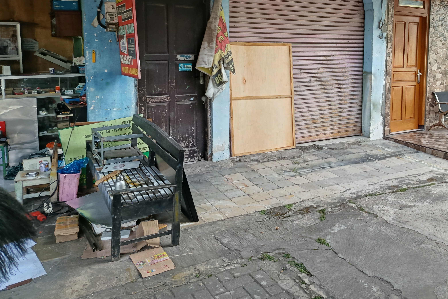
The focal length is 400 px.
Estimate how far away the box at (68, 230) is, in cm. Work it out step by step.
Edge pixels: (66, 215), (66, 241)
Real size ~ 20.4 cm
Apparent size = 241 - 215 = 26 px
Distance from the camera = focal length * real size / apparent size = 400 * 20.4 / 26 = 313.8 cm
